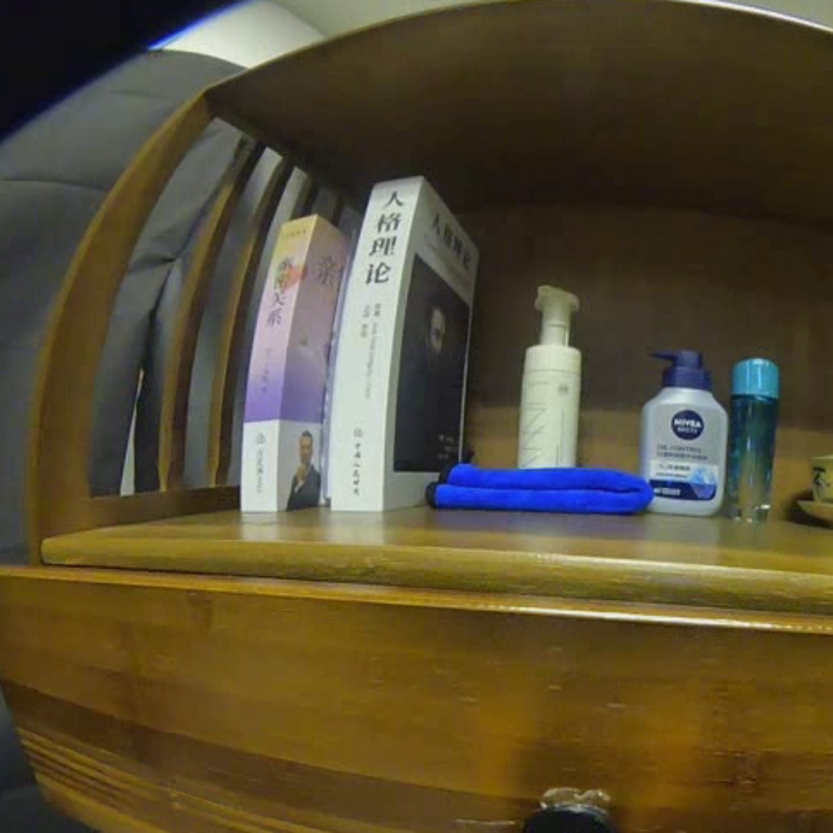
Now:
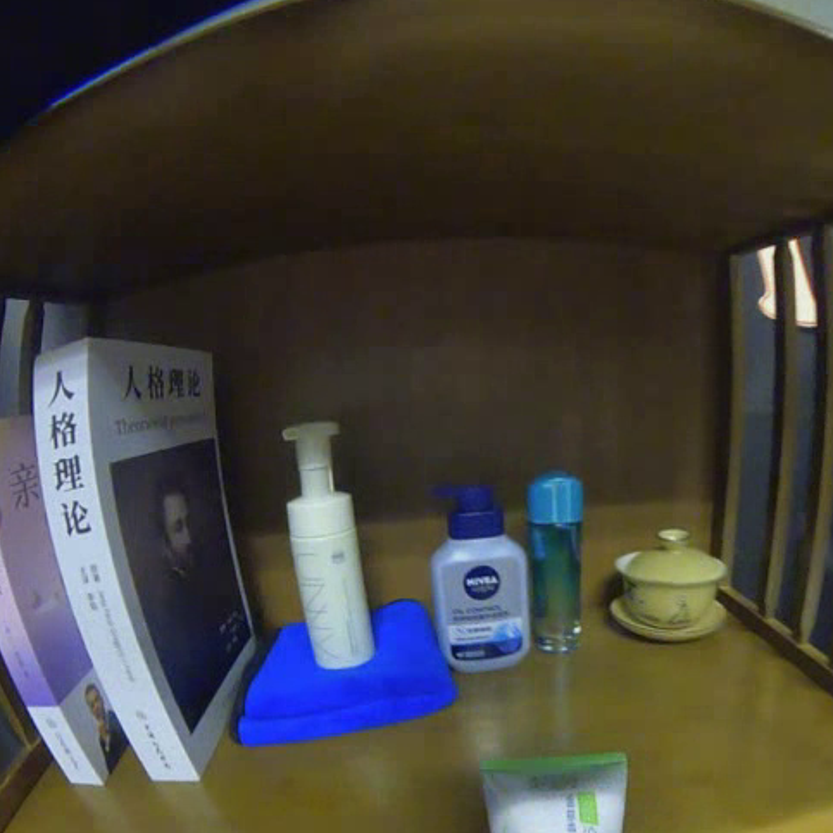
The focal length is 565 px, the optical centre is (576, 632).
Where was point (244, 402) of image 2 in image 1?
[498, 296]
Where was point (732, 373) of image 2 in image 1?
out of view
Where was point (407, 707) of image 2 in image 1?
[602, 501]
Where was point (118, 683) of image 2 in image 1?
[352, 399]
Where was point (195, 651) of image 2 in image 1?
[415, 435]
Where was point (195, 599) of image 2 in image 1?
[432, 391]
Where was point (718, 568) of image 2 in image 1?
out of view
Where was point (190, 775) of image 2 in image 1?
[374, 506]
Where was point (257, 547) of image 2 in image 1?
[481, 414]
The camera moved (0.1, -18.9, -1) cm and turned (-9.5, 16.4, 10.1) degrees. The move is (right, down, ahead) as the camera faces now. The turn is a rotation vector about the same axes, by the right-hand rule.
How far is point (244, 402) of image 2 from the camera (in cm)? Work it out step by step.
Match in image 1: (498, 296)
Lens distortion: too large to triangulate
Depth ≈ 34.5 cm
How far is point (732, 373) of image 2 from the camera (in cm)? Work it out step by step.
Match in image 1: out of view, so can't triangulate
Depth ≈ 40.4 cm
